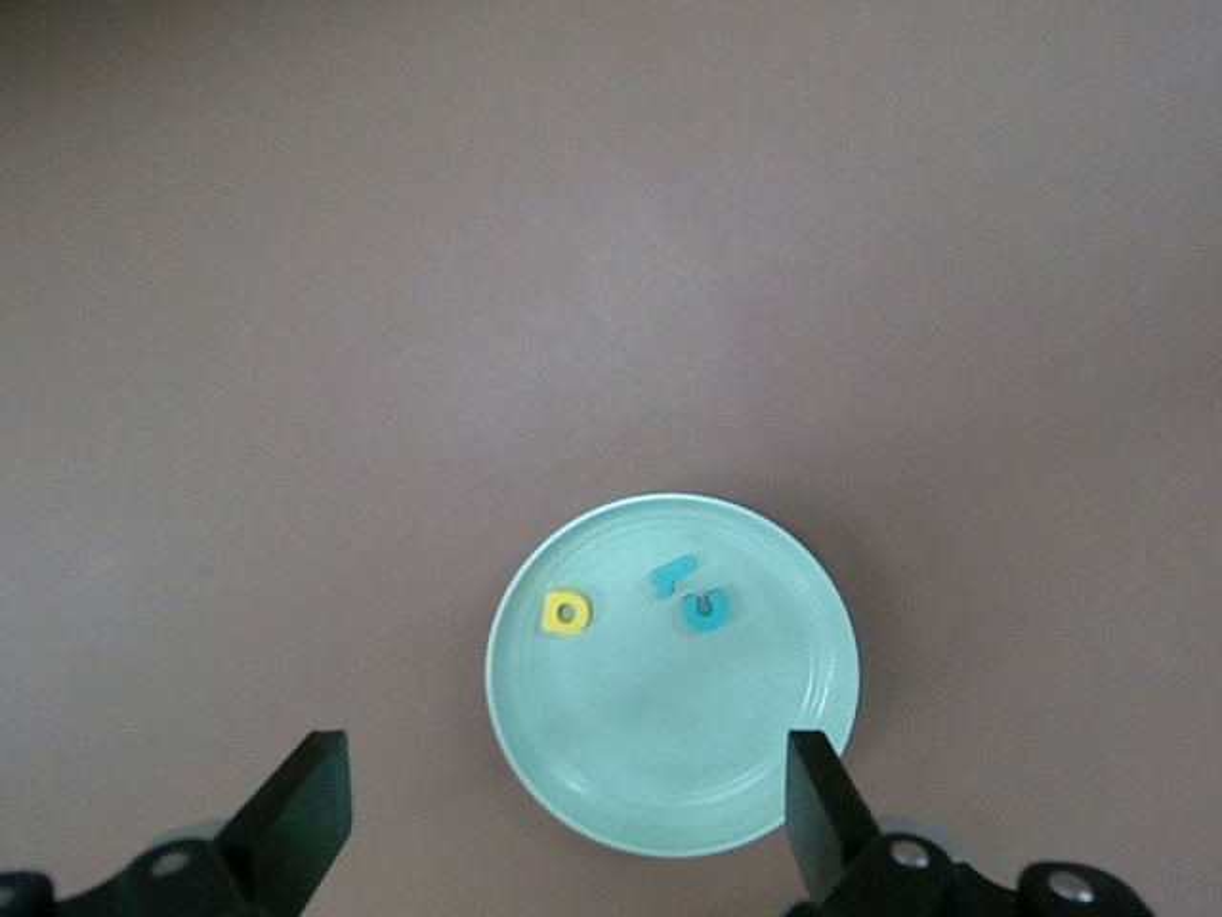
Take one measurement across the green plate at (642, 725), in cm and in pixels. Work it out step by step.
Physical size ≈ 19.7 cm
Edge pixels: (552, 811), (786, 534)
Size in the image = √((786 - 552)² + (811 - 534)²) = 363 px
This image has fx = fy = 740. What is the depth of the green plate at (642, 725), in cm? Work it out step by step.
Distance = focal length × physical size / size in the image = 740 × 19.7 / 363 = 40.2 cm
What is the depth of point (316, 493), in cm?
42.2
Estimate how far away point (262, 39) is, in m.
0.407
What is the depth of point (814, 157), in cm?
39.6
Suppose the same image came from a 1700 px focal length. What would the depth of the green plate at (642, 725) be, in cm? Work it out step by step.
Distance = focal length × physical size / size in the image = 1700 × 19.7 / 363 = 92.3 cm
